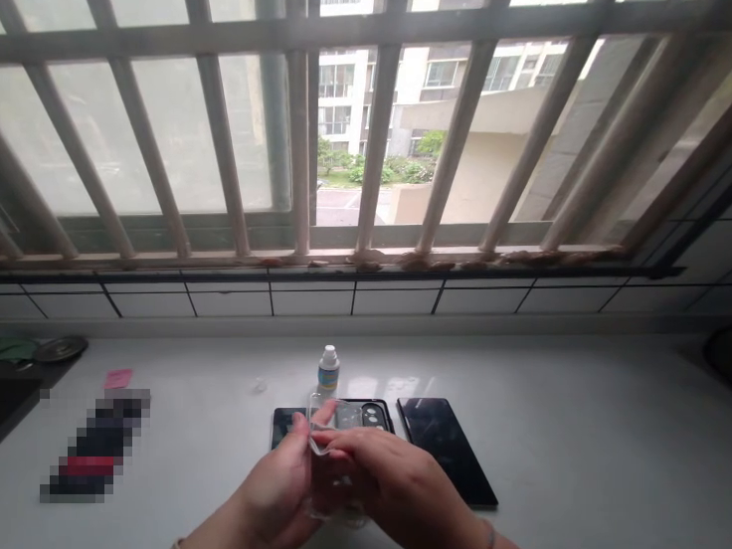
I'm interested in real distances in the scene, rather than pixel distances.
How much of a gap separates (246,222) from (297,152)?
0.495ft

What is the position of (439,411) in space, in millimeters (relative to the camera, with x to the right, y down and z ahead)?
(102, 262, 480)

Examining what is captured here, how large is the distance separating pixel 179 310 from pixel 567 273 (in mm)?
691

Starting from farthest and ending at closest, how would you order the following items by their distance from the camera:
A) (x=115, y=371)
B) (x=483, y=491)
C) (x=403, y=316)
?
1. (x=403, y=316)
2. (x=115, y=371)
3. (x=483, y=491)

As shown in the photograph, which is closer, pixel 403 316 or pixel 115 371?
pixel 115 371

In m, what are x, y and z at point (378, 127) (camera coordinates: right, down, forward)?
(0.010, -0.247, 0.435)

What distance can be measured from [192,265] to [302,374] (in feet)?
1.025

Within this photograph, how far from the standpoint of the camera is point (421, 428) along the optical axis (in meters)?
0.444

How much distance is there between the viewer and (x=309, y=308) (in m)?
0.589

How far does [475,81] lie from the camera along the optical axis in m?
0.424

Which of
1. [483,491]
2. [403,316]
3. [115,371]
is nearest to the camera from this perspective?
[483,491]

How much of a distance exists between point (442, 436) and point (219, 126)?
1.990 ft

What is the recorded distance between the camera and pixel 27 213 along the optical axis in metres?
0.404

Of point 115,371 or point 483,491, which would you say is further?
point 115,371

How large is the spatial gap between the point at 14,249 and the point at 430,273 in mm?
722

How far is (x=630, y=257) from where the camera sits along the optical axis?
63.0 centimetres

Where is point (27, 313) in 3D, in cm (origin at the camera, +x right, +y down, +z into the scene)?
(-66.1, 9.8, 48.8)

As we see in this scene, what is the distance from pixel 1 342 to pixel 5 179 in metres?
0.399

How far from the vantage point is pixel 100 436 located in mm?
334

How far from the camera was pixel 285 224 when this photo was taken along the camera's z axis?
475 mm

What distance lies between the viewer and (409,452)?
29.0 centimetres

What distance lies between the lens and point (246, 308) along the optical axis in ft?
1.857
